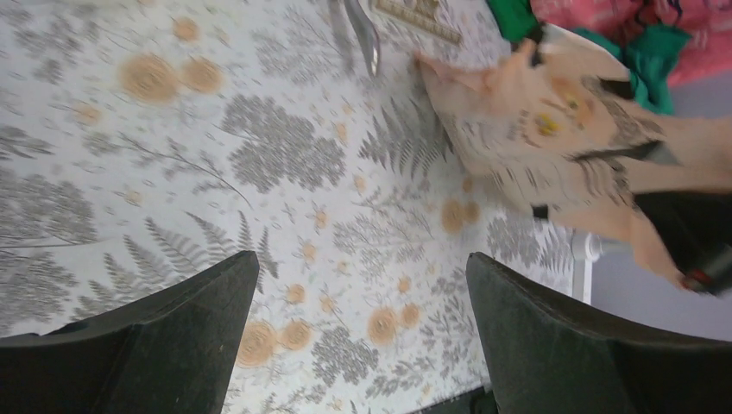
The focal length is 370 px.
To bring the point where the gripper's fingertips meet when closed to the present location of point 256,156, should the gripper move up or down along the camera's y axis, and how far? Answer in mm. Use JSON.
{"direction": "up", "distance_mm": 69}

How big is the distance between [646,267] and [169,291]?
0.368m

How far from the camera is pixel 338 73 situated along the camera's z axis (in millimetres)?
396

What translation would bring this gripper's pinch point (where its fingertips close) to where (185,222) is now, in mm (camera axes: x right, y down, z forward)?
(-148, -10, 154)

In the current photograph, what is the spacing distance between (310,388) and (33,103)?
322 millimetres

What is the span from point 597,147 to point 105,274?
412mm

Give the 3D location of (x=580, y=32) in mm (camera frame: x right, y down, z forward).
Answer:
(359, -302, 620)

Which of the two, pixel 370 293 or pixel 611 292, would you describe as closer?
pixel 370 293

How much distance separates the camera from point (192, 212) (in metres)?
0.307

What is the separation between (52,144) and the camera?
25.5 centimetres

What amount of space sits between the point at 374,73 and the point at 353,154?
3.39 inches

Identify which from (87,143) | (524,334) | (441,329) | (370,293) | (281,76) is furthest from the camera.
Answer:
(441,329)

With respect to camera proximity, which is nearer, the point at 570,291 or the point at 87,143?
the point at 87,143

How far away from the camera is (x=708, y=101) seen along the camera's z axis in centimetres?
62.7

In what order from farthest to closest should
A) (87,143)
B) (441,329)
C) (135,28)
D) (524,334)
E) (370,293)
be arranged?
1. (441,329)
2. (370,293)
3. (135,28)
4. (87,143)
5. (524,334)

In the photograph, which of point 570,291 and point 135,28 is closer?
point 135,28

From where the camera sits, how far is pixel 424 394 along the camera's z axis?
0.451 m

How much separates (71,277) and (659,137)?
45.1 centimetres

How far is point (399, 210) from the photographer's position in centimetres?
43.9

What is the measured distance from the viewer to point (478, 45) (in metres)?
0.541

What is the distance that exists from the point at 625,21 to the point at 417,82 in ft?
1.492

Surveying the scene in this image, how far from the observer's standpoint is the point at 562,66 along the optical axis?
32.6 cm

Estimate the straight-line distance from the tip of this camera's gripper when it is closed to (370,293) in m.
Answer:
0.271

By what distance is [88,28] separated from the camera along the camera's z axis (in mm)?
269

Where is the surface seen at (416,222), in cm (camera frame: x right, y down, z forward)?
(5.9, 1.5, 45.5)

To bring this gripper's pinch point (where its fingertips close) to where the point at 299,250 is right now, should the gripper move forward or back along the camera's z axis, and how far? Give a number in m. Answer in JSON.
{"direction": "forward", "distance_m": 0.213}

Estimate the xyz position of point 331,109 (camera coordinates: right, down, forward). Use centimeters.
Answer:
(-3.9, -10.7, 38.9)
